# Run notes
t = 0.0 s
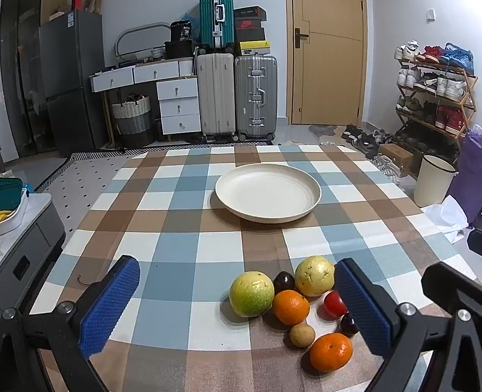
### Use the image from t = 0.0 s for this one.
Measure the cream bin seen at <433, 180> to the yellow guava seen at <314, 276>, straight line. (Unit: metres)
1.500 m

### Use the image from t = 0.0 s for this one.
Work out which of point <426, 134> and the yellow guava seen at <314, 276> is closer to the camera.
the yellow guava seen at <314, 276>

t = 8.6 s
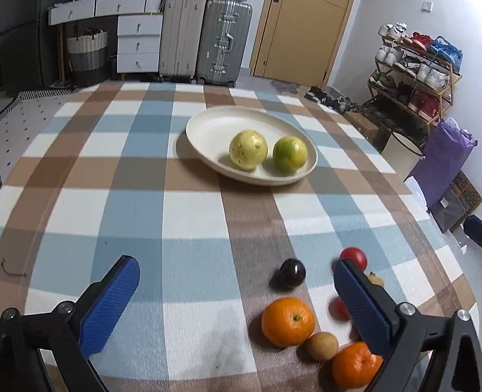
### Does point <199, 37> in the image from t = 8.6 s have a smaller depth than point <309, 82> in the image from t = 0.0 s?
yes

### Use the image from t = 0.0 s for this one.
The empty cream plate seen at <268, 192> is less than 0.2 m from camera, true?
no

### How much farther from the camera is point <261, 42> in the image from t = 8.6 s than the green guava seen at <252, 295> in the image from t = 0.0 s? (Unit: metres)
1.948 m

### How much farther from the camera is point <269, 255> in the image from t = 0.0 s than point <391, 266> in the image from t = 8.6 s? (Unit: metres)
0.077 m

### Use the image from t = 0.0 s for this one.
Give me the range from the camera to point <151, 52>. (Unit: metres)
1.952 m

